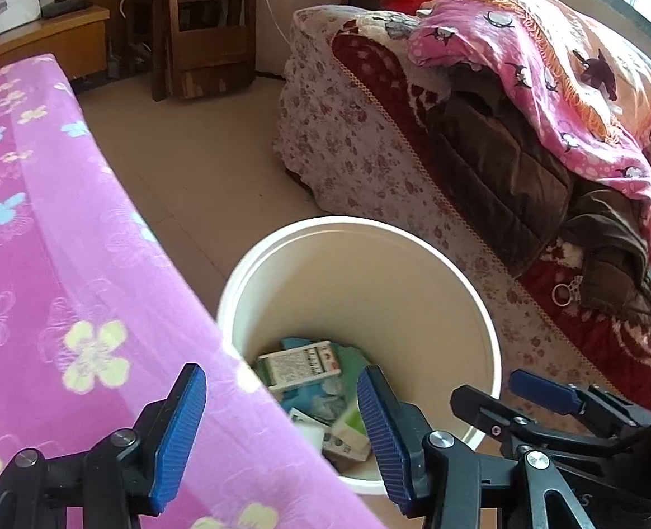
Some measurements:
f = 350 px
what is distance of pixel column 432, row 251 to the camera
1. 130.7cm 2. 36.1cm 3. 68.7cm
2. 36.1cm
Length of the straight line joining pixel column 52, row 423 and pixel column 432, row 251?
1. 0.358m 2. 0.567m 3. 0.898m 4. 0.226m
1. 0.358m
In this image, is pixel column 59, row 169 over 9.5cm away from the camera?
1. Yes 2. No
1. Yes
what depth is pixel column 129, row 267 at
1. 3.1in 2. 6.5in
2. 6.5in
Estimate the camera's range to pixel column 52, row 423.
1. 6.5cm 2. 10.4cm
2. 10.4cm
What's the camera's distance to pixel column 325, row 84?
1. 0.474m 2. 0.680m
2. 0.680m
